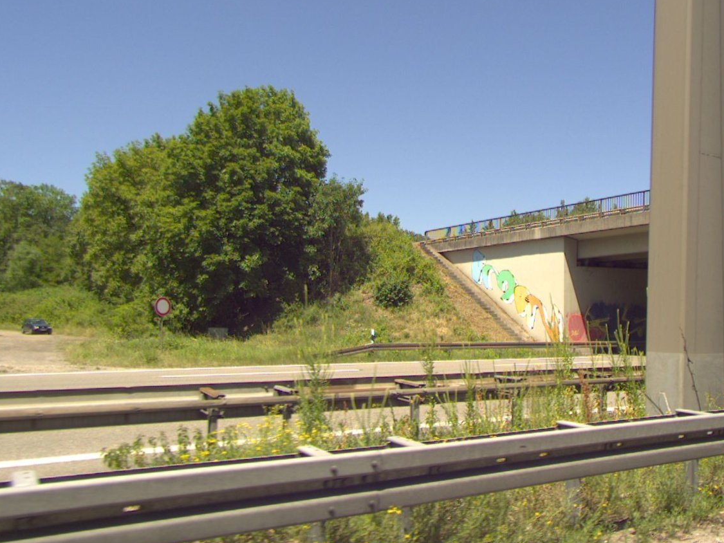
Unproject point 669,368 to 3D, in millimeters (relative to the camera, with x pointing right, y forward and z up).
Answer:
(3096, 6197, -942)

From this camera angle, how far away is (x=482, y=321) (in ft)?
115

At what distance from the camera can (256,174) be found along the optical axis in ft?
118

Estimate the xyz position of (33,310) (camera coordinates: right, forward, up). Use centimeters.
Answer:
(-538, 1069, -63)

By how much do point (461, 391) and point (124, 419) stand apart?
11.3 ft

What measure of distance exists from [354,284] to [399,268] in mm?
2887

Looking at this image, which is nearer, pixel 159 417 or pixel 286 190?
pixel 159 417

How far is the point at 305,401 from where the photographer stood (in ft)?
19.6

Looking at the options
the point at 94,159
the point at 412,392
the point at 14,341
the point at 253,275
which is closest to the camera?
the point at 412,392

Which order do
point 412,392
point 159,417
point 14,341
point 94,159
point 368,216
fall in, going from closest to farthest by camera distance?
point 159,417, point 412,392, point 14,341, point 368,216, point 94,159

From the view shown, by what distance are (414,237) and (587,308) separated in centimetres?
1553

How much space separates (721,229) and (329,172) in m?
32.6

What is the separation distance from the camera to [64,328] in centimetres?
1163

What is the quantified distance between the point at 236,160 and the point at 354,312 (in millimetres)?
10508

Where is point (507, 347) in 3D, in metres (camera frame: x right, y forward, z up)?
(6.93, 29.75, -3.49)

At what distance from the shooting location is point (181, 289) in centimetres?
3790

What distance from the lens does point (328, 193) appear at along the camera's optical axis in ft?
121

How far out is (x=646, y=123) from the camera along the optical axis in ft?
22.4

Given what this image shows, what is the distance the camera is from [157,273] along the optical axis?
130ft

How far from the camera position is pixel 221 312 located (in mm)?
43444

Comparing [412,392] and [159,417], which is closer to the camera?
[159,417]

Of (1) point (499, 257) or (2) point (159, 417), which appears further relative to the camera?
(1) point (499, 257)

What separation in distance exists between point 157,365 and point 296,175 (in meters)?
19.6
